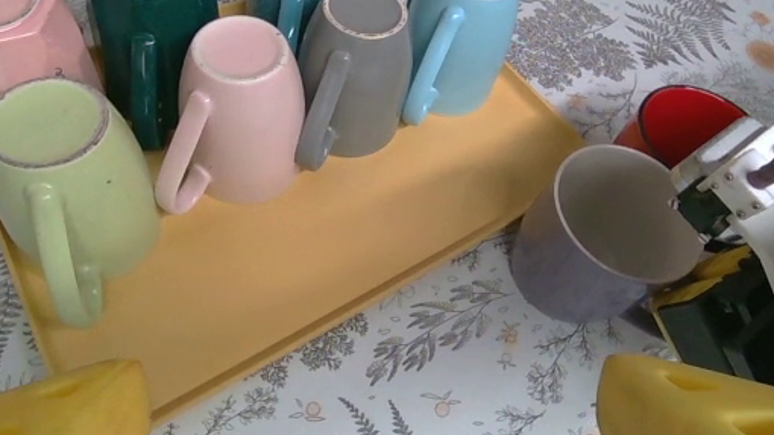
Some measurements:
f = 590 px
Operator: Suppose a grasp at the current spot misses the pink mug at [240, 97]. Seen from the camera, which side of the empty grasp is the pink mug at [240, 97] on, left or right?
Robot: left
Operator: Suppose the image is cut in two down the middle and only the right piece is saved. Is the part of the tray at [240, 284] in the saved piece?
Robot: no
Operator: Would moving the gripper left in the camera's view bring it closer to the pink mug at [240, 97]?
Robot: yes
